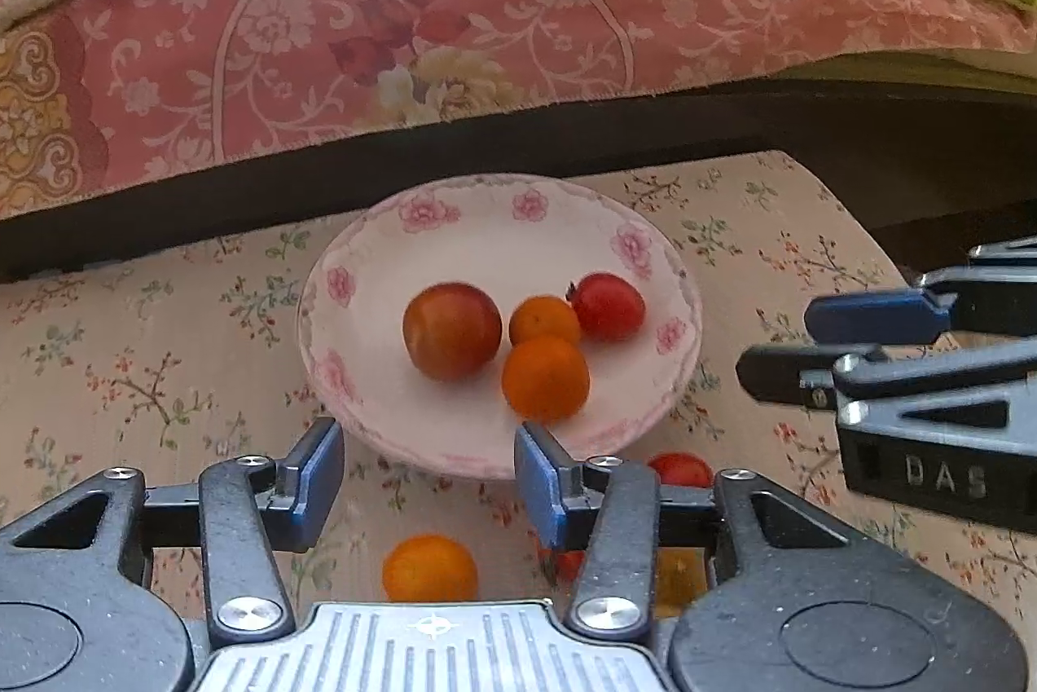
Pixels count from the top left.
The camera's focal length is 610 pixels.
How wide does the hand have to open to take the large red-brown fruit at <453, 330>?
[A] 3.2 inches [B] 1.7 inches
[B]
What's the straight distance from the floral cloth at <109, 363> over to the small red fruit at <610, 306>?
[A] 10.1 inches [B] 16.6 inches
[A]
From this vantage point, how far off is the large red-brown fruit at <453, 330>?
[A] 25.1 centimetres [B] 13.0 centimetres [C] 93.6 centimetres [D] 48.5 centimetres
[A]
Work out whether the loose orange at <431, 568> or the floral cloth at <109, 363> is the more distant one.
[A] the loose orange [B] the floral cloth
[B]
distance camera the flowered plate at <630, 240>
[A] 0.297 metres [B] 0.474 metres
[A]
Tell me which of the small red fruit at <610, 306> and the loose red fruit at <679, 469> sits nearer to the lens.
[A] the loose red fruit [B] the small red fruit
[A]
